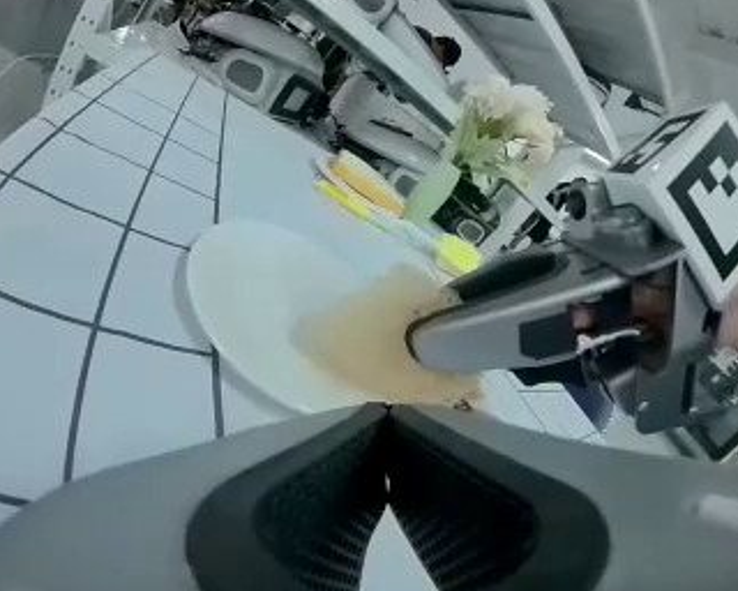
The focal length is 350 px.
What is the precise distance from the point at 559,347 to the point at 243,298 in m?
0.157

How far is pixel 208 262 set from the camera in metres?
0.178

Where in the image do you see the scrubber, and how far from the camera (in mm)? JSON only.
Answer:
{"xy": [367, 333], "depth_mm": 183}

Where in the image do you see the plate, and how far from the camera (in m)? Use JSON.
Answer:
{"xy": [254, 303], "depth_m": 0.187}

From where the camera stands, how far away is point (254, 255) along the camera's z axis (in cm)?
21.6

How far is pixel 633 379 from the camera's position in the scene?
15.4 centimetres

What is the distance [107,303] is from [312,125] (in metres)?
1.263

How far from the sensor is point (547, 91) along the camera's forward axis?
49.74 inches

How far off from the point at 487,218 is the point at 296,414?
1.604 metres

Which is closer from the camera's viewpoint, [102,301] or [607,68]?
[102,301]

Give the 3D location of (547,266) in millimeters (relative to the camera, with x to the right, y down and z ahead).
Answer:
(101, -14, 182)

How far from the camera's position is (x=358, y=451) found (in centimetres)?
9.6

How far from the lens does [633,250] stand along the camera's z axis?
12.9cm

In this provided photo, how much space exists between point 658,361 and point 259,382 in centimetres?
17.7

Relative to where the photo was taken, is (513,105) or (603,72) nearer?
(513,105)

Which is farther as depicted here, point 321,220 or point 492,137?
point 492,137

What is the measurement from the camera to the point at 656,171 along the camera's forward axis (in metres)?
0.107

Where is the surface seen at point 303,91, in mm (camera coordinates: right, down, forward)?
(-214, -634, 963)

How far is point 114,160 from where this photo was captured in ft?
0.617
